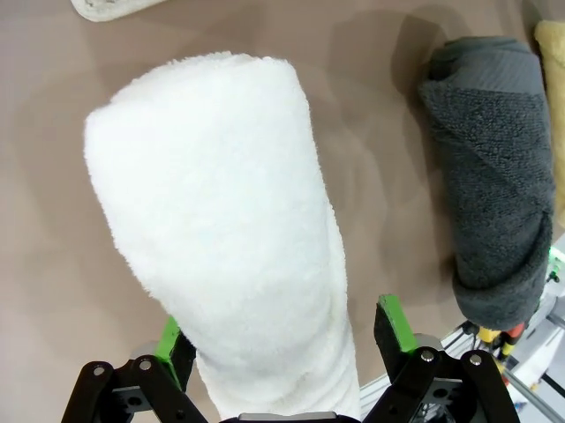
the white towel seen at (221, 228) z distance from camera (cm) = 8.5
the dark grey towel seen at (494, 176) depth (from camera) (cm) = 14.5
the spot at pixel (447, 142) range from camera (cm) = 15.7
